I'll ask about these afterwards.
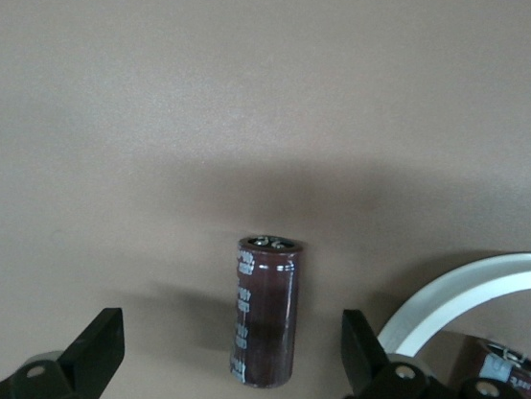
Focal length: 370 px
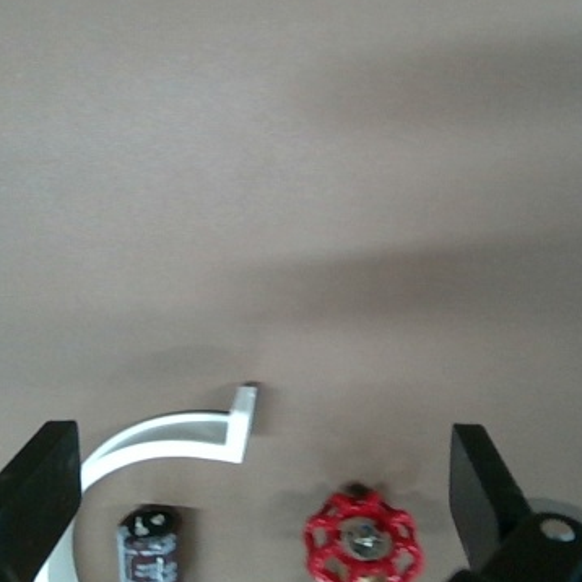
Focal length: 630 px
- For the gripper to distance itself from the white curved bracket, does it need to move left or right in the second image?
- right
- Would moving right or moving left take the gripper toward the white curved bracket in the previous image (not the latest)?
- right
